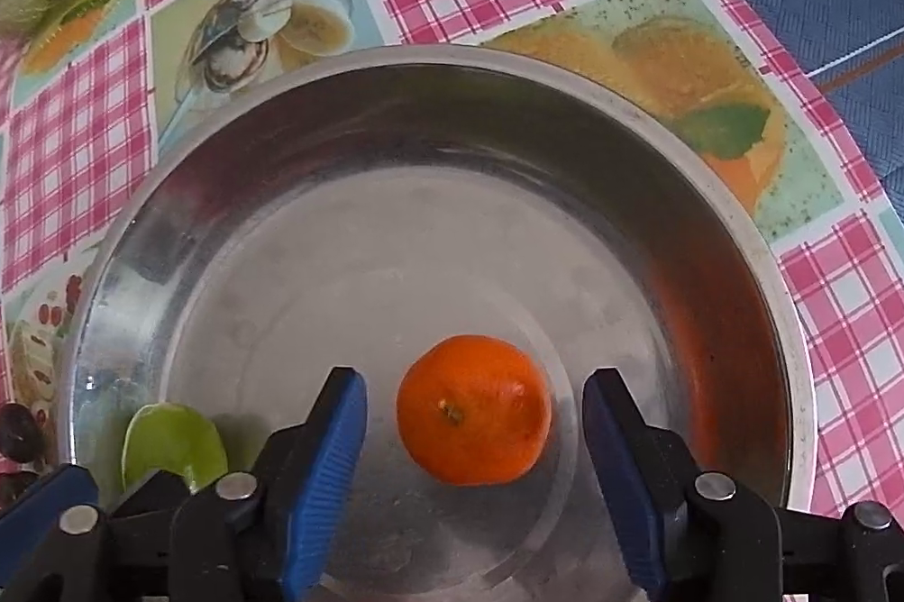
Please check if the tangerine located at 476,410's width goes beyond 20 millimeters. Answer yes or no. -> yes
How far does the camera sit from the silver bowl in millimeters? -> 187 millimeters
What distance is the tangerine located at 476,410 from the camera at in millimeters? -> 126 millimeters
